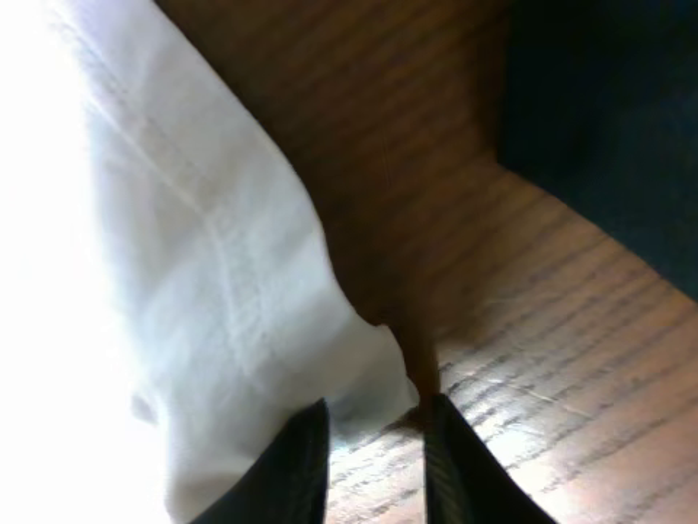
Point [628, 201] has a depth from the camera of 7.8 cm.
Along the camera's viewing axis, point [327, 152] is 8.6 cm out.
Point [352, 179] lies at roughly 8.7 cm from the camera.
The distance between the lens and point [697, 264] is 8.0 cm.
